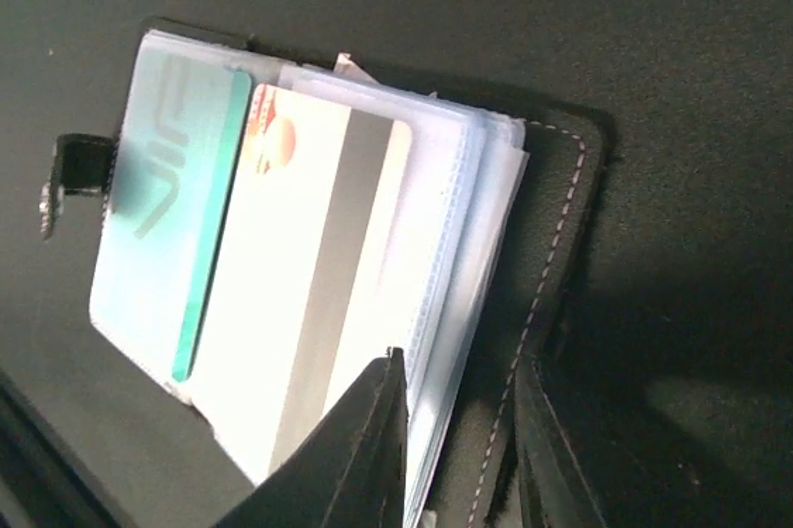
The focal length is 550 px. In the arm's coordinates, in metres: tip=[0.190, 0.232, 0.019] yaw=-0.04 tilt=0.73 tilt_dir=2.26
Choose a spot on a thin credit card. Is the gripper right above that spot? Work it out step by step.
Thin credit card: pixel (179, 138)
Going straight down, the gripper lands at: (494, 369)
Error right in the picture ≈ -0.092 m
Error up in the picture ≈ 0.052 m
Picture right, in the arm's axes = (cos(yaw), sin(yaw)) = (cos(-0.04), sin(-0.04)) = (0.999, -0.040)
Picture up, in the arm's axes = (-sin(yaw), cos(yaw)) = (0.040, 0.999)
Move = error right * picture right + error up * picture up = -0.092 * (0.999, -0.040) + 0.052 * (0.040, 0.999) = (-0.090, 0.056) m
Target = tip + move = (0.190, 0.232) + (-0.090, 0.056) = (0.100, 0.288) m
Length of the move = sqrt((-0.090)^2 + 0.056^2) = 0.106 m
Lined up (within 0.02 m)? 0.106 >= 0.02, so no
